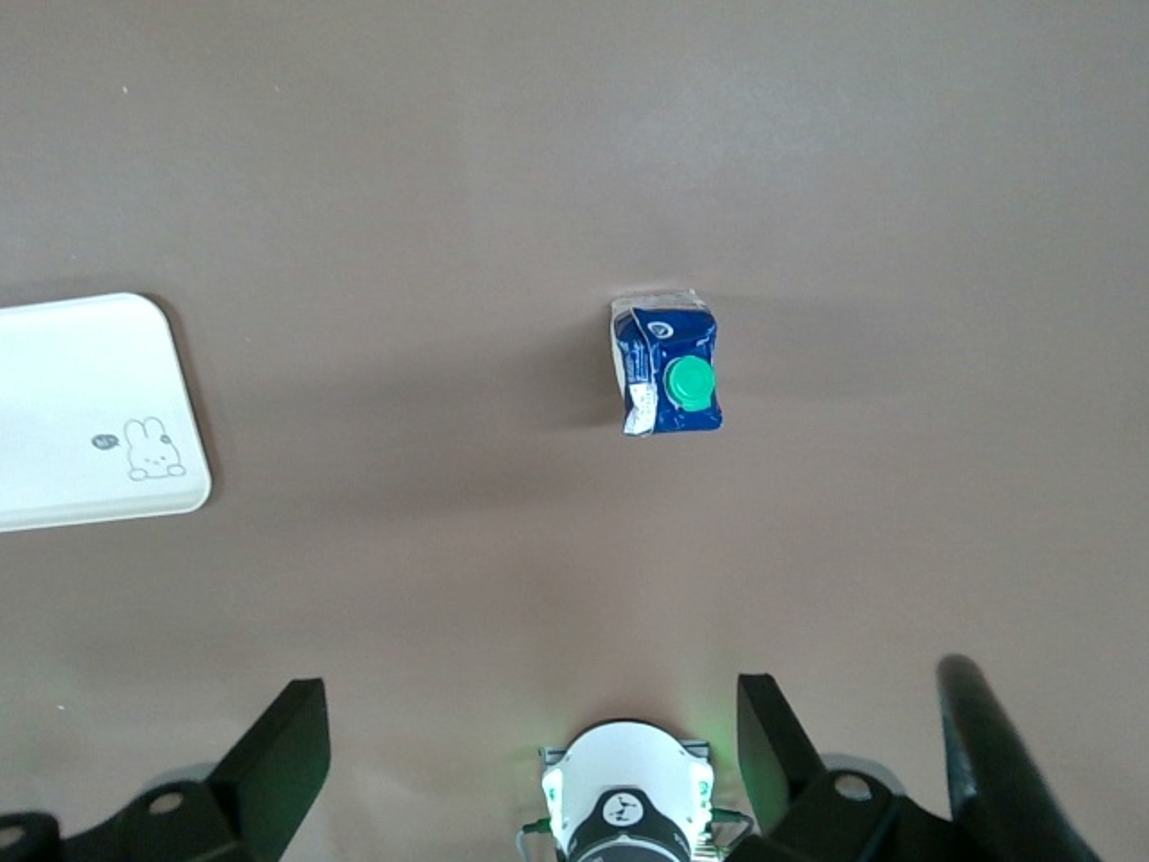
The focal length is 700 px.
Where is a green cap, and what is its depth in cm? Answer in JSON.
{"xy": [688, 376], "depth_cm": 44.0}
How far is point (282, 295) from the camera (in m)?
0.642
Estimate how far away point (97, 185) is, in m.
0.624
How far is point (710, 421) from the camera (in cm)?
44.7
